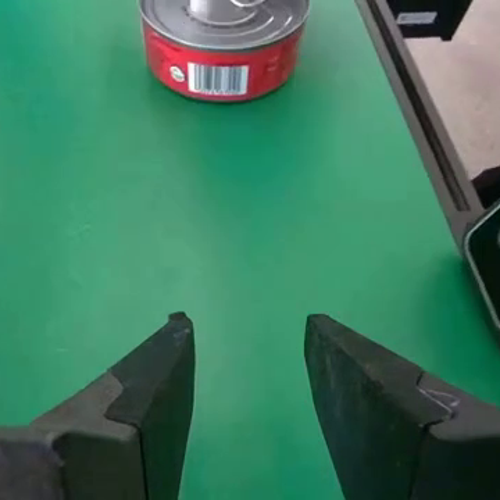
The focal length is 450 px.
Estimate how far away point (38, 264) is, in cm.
18.0
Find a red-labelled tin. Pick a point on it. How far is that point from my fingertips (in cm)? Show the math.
Where the fingertips would meet: pixel (252, 333), depth ≈ 11.0 cm
Red-labelled tin: pixel (221, 42), depth ≈ 20.3 cm
Forward = object depth - fingertip depth = 20.3 - 11.0 = 9.3 cm
Right of the fingertips ≈ -0.5 cm
Down from the fingertips ≈ -11.5 cm
Straight-line distance = √(forward² + right² + down²) = √(9.3² + (-0.5)² + (-11.5)²) = 14.8 cm
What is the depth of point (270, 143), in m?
0.21
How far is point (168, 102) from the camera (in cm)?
22.8
